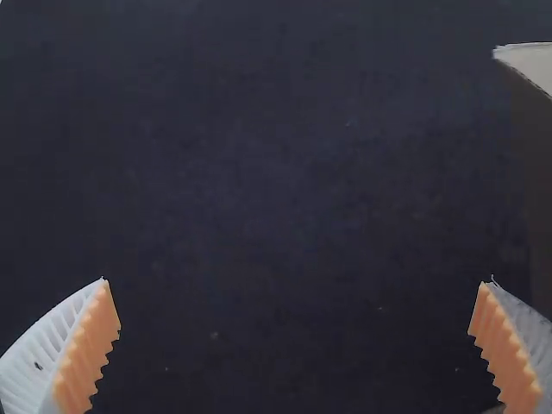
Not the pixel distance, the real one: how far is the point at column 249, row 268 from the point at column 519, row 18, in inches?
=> Best guess: 13.4 in.
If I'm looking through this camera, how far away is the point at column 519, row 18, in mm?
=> Approximately 371 mm.
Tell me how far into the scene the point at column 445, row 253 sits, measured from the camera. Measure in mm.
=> It's 274 mm away.
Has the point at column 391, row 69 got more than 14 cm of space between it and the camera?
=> Yep.
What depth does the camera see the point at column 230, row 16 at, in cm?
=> 39.5 cm from the camera.
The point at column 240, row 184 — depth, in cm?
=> Maybe 31.0 cm.
